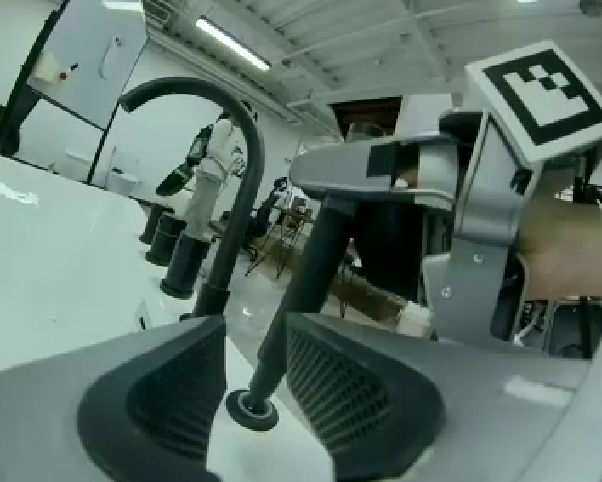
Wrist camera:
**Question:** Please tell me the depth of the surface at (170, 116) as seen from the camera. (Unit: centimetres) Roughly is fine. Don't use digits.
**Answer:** three hundred forty-six centimetres

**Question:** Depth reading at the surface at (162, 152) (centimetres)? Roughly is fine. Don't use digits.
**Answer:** three hundred fifty-seven centimetres

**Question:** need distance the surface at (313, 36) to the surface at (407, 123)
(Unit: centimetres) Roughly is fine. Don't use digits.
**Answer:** one hundred sixty-four centimetres

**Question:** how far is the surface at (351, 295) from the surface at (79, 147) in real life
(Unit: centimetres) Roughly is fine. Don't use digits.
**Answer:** four hundred eleven centimetres

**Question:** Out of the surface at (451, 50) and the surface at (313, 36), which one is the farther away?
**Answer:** the surface at (313, 36)

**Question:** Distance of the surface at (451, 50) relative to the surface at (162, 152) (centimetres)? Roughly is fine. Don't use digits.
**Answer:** four hundred twenty-three centimetres

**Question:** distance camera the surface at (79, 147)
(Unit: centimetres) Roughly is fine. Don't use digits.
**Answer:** two hundred sixty-two centimetres

